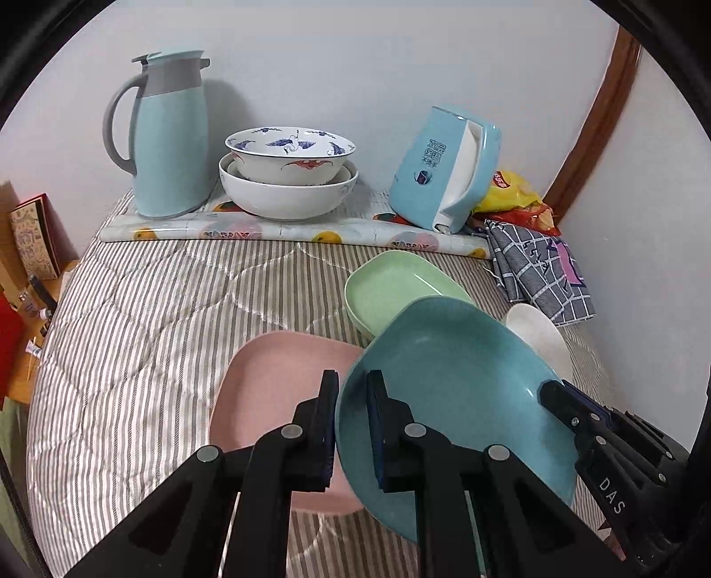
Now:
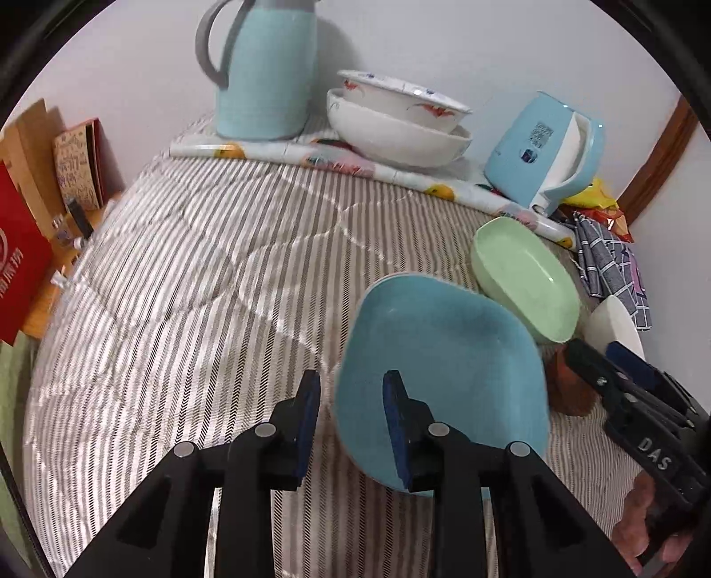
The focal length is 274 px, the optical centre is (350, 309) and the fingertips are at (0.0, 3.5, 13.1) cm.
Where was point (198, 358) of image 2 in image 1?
[134, 414]
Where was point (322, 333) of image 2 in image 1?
[213, 390]
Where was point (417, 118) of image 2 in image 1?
[292, 175]
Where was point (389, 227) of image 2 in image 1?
[272, 286]
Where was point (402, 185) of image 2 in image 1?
[290, 239]
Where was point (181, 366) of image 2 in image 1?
[124, 421]
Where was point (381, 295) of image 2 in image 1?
[248, 353]
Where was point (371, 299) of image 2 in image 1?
[239, 358]
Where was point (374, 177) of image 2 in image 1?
[263, 238]
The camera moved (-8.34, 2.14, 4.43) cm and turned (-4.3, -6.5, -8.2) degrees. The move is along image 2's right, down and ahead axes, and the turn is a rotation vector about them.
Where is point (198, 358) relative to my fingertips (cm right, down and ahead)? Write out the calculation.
Match in image 1: (134, 414)
Lens distortion: too large to triangulate
Estimated depth ≈ 15.2 cm
Right of the camera ≈ -9.6 cm
Down from the camera ≈ 3.1 cm
Offset = (right, down, depth) − fingertips = (-9.6, 3.1, 15.2) − (0.0, 3.5, 13.1) = (-9.6, -0.4, 2.1) cm
Is that point where the fingertips would close? no
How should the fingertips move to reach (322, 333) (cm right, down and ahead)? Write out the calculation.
Match in image 1: (213, 390)
Lens distortion: too large to triangulate
Estimated depth ≈ 18.1 cm
Right of the camera = (x − centre x) × depth / focal length = (322 − 350) × 18.1 / 274 = -1.8 cm
Down from the camera = (y − centre y) × depth / focal length = (333 − 309) × 18.1 / 274 = 1.6 cm
Offset = (right, down, depth) − fingertips = (-1.8, 1.6, 18.1) − (0.0, 3.5, 13.1) = (-1.8, -1.9, 5.0) cm
Is that point where the fingertips would close? no
